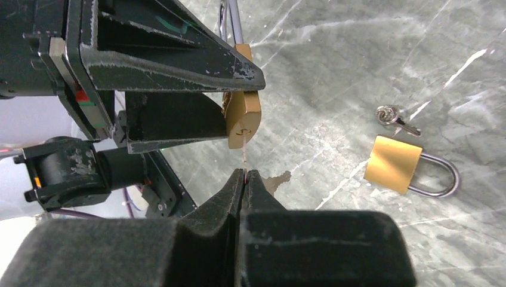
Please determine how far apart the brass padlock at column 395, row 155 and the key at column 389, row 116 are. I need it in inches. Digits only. 1.2
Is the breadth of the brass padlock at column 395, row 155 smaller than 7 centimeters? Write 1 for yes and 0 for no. 1
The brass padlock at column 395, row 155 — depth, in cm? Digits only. 18.5
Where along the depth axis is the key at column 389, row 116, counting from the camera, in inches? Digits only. 7.7
